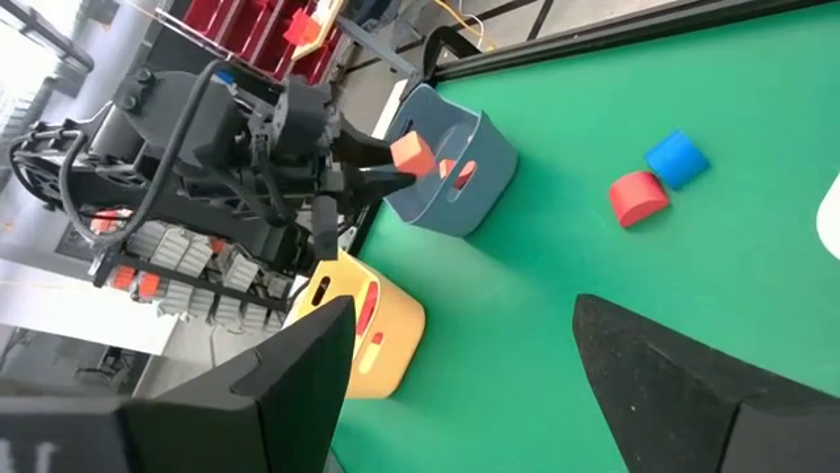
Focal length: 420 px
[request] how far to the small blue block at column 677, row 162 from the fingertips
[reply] The small blue block at column 677, row 162 is located 0.272 metres from the end effector's fingertips.
